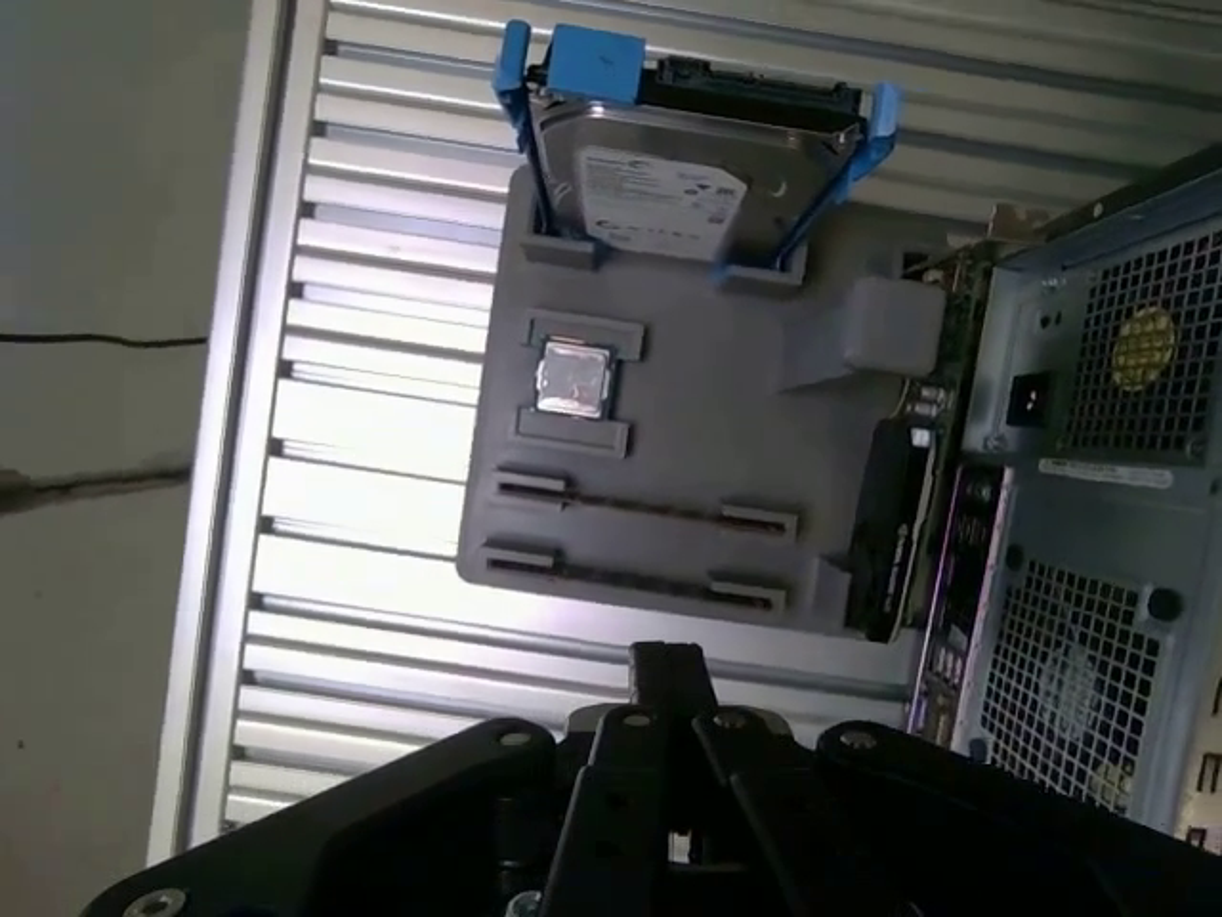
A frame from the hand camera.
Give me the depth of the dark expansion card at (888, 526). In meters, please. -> 0.306
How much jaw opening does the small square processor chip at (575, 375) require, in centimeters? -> 3.4
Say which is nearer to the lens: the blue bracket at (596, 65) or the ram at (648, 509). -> blue bracket
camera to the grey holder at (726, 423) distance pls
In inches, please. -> 14.4
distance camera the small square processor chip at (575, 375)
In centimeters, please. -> 35.4
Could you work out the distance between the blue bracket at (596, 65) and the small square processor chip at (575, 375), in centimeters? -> 15.9
